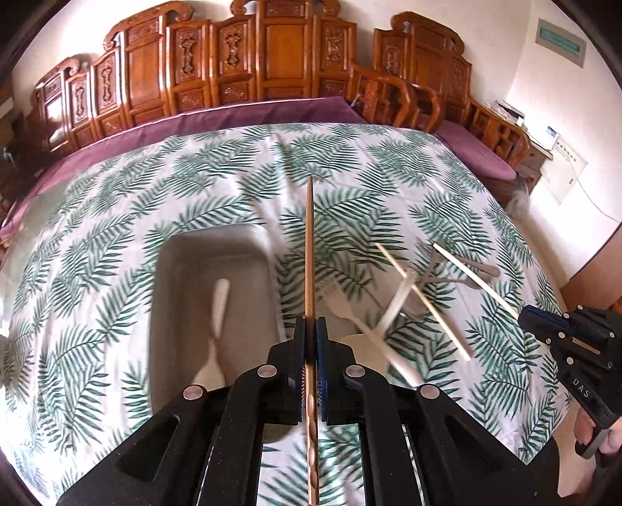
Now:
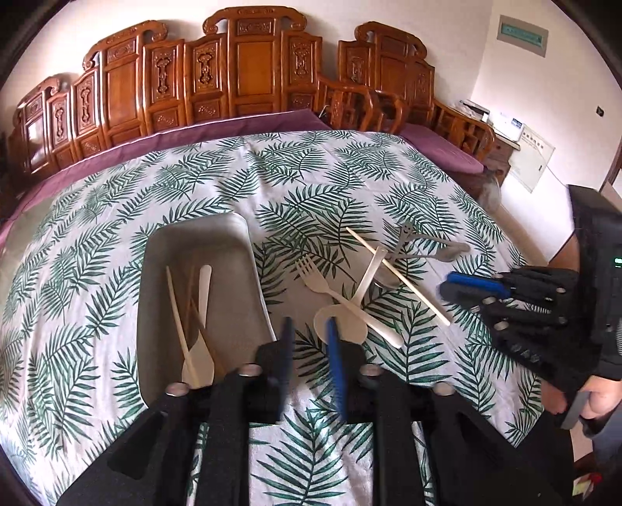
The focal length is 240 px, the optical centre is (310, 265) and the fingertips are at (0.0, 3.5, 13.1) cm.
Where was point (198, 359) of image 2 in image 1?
[210, 379]
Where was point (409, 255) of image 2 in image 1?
[438, 279]
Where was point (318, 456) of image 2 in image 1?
[321, 482]
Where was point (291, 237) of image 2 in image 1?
[317, 250]
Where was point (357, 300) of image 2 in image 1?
[381, 330]
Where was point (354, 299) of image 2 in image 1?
[378, 329]
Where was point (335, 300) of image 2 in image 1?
[358, 328]
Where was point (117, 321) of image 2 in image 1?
[129, 329]
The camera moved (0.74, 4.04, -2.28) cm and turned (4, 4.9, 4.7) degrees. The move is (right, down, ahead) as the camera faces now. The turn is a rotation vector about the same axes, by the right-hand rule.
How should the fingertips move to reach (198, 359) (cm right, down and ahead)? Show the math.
Match in image 1: (210, 379)
Lens distortion: too large to triangulate
Depth by eye ≈ 19.2 cm
Right of the camera ≈ -10.4 cm
Down from the camera ≈ 8.8 cm
Offset = (right, down, depth) - fingertips = (-10.4, 8.8, 19.2) - (0.0, 3.5, 13.1) = (-10.4, 5.3, 6.1) cm
Between the fingers? no
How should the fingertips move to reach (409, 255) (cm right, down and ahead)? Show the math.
Match in image 1: (438, 279)
Lens distortion: large, but it has little effect on this depth
With the camera's turn undone = (438, 279) rotated by (-4, -4.9, -4.7) degrees = (415, 286)
Disparity in y = 286 - 255 = 31 px
Pixels from centre = 286 - 265 = 21 px
Depth = (focal length × move down - pixels from centre × move ahead) / disparity = (240 × 4.04 - 21 × (-2.28)) / 31 = (969.6 - (-47.88)) / 31 = 1017.48 / 31 = 32.8 cm
Right of the camera ≈ 14.4 cm
Down from the camera ≈ -1.4 cm
Offset = (right, down, depth) - fingertips = (14.4, -1.4, 32.8) - (0.0, 3.5, 13.1) = (14.4, -4.9, 19.7) cm
Between the fingers? no
